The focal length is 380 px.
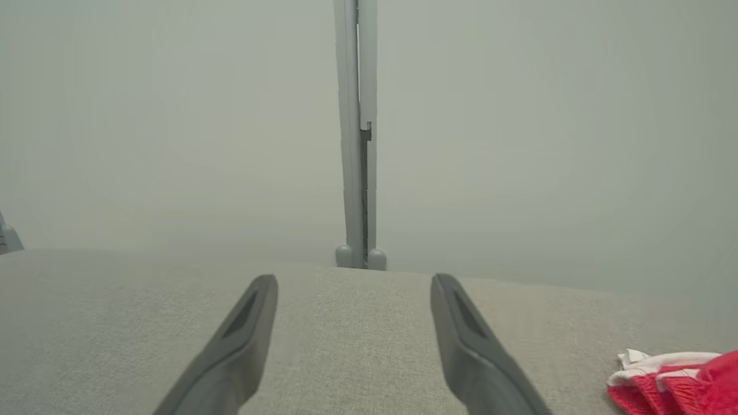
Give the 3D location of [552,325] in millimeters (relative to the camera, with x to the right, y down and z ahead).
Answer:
(185, 119, 380)

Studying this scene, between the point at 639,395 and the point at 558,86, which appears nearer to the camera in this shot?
the point at 639,395

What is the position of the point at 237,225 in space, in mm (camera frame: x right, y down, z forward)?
(-304, 41, 858)

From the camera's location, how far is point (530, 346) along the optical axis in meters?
0.346

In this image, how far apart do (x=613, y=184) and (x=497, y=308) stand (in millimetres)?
411

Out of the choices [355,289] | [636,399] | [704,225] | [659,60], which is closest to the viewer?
[636,399]

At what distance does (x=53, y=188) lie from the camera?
906 mm

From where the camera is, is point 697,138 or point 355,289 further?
point 697,138

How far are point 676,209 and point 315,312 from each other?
25.61 inches

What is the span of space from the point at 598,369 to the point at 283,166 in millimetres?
639

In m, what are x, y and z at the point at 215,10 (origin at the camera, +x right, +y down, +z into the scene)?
(-0.276, -0.351, 0.700)

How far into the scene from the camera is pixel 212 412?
0.202ft

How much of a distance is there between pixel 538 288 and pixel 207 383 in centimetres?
46.0

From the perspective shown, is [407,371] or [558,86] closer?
[407,371]

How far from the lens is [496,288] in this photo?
1.482ft

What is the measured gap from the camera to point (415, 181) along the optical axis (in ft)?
2.431

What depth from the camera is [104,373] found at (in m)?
0.301

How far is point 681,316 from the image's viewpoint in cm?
40.6

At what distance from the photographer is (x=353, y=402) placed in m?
0.277

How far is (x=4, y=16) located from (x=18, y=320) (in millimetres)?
748

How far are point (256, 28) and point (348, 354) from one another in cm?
61.1

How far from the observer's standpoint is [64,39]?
2.498 feet

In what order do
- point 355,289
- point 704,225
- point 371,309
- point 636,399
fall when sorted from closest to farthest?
point 636,399 < point 371,309 < point 355,289 < point 704,225
